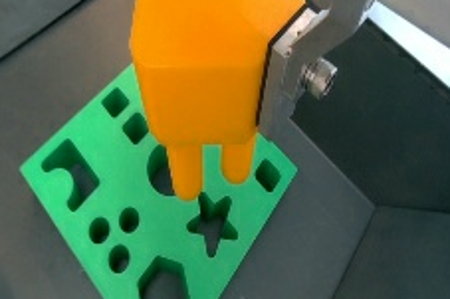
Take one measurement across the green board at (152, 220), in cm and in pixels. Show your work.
Real span ≈ 23.7 cm
Edge pixels: (41, 150), (232, 270)
Span in the image = √((232 - 41)² + (270 - 150)²) = 226 px
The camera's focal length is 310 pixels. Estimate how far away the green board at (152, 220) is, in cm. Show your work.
Distance = focal length × real span / span in the image = 310 × 23.7 / 226 = 32.5 cm
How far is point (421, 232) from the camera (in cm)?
36.4
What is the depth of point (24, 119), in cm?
42.0
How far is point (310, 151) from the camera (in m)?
0.452
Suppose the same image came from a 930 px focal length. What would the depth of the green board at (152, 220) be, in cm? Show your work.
Distance = focal length × real span / span in the image = 930 × 23.7 / 226 = 97.5 cm
